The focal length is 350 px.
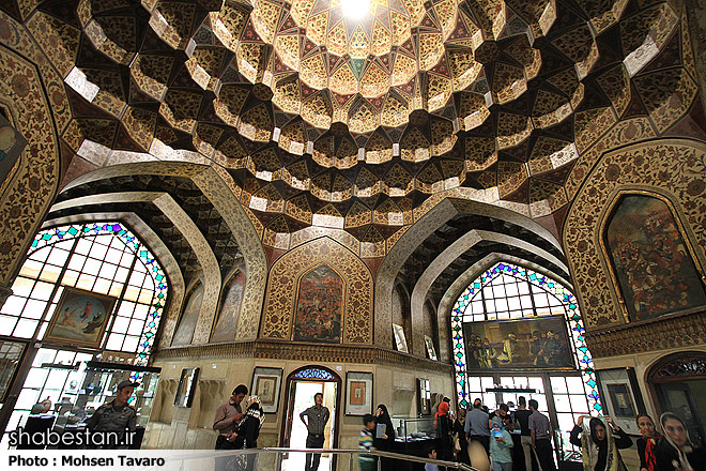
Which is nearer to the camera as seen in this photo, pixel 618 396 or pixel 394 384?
pixel 618 396

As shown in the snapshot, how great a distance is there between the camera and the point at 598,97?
23.4 feet

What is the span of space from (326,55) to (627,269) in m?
9.00

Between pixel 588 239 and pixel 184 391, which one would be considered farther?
pixel 184 391

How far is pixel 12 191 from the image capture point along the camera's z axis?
5398 millimetres

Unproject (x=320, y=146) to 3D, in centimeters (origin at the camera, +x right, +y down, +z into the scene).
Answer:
(-100, -274, 1059)

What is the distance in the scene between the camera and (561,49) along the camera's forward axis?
7098 millimetres

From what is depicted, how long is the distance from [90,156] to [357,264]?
717 centimetres

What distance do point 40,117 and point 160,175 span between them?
10.1 feet

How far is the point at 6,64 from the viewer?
5.30 meters

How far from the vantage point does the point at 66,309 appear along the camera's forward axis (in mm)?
10508

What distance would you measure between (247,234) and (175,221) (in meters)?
2.46

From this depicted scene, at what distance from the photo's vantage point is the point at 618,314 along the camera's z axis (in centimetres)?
640

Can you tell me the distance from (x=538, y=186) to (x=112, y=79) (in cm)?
985

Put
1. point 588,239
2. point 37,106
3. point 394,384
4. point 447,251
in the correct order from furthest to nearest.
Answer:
1. point 447,251
2. point 394,384
3. point 588,239
4. point 37,106

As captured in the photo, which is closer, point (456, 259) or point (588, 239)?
point (588, 239)

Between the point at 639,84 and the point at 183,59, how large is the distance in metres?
9.04

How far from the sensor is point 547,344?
11.9 meters

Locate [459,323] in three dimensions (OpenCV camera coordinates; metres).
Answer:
(4.27, 3.54, 13.85)

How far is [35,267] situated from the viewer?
10.2 metres

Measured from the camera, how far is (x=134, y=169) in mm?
8047

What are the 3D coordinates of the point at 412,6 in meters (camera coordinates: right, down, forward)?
(1.61, -6.18, 9.35)

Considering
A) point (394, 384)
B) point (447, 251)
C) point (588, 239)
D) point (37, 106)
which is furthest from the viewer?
point (447, 251)
